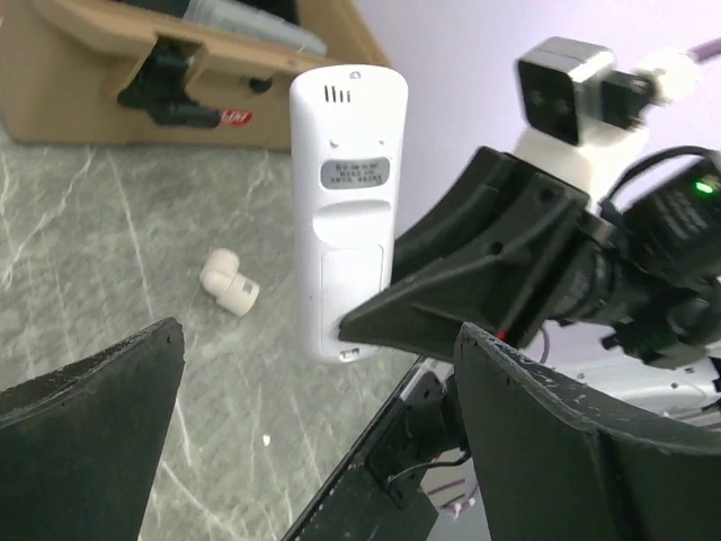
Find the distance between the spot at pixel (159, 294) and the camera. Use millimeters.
449 millimeters
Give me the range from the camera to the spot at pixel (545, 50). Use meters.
0.238 meters
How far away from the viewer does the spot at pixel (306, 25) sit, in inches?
27.2 inches
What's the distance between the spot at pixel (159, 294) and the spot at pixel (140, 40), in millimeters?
220 millimeters
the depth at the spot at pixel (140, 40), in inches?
13.4 inches
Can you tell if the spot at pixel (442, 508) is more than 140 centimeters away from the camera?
no
